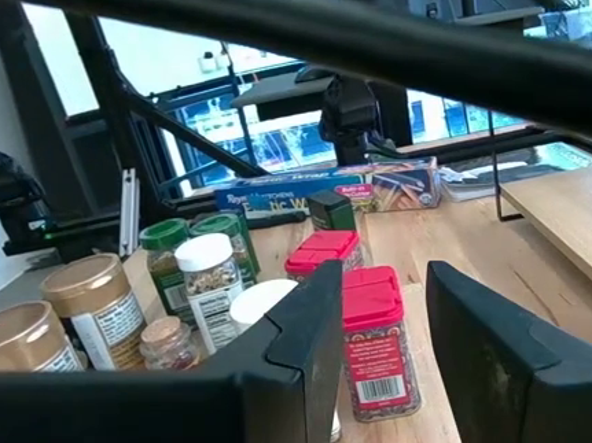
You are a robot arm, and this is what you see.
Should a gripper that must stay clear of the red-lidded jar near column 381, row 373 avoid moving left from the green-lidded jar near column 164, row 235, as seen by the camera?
No.
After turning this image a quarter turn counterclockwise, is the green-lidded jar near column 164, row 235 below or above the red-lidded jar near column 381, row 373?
Below.
